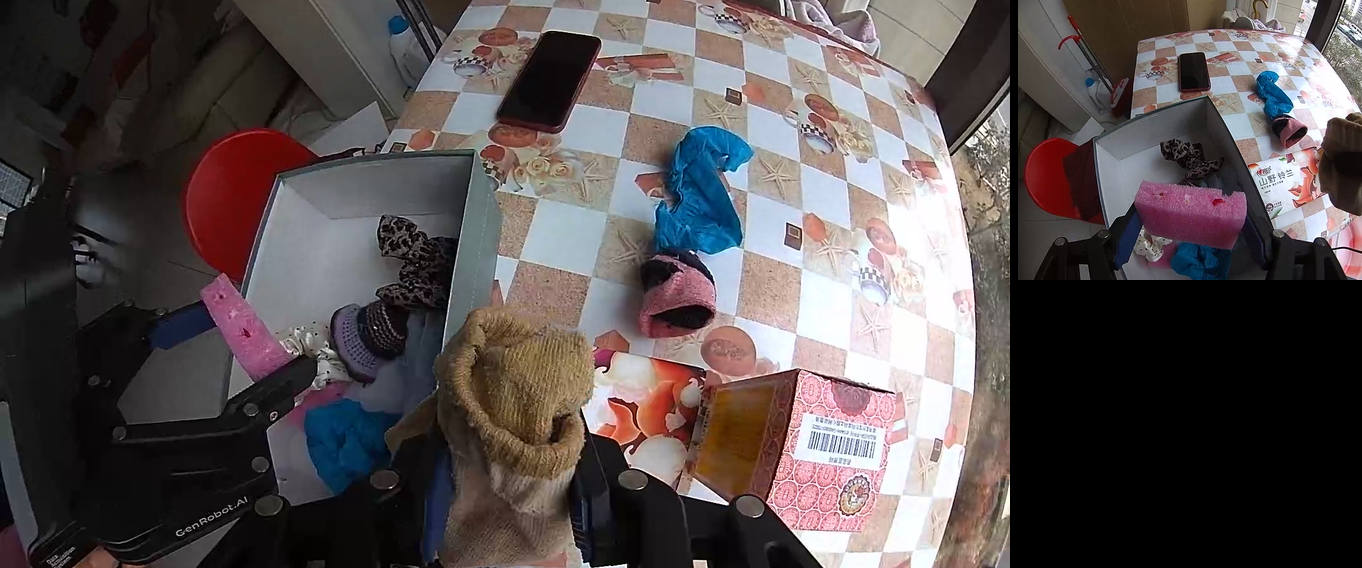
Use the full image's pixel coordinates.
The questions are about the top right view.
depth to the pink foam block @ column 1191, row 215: 8.4 centimetres
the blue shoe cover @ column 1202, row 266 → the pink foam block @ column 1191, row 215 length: 16.9 centimetres
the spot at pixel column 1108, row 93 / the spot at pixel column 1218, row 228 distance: 106.3 centimetres
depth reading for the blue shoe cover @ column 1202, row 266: 18.0 centimetres
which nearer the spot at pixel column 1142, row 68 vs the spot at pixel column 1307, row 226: the spot at pixel column 1307, row 226
